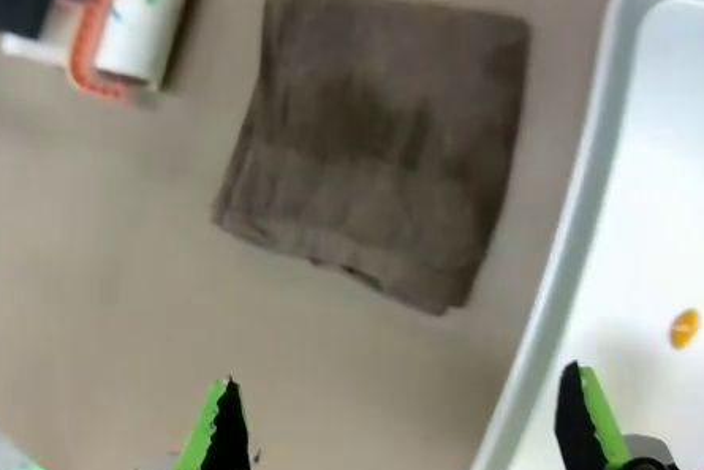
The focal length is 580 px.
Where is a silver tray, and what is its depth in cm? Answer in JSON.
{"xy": [681, 209], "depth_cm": 23.2}
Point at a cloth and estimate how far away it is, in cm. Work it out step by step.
Location: (367, 170)
Edge pixels: (341, 268), (409, 3)
Span in the image = √((409 - 341)² + (268 - 3)²) = 274 px
Physical span ≈ 15.4 cm
Distance from the camera = focal length × physical span / span in the image = 580 × 15.4 / 274 = 32.6 cm
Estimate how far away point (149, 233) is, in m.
0.40
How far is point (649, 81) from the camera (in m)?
0.24
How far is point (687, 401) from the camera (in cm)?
22.1
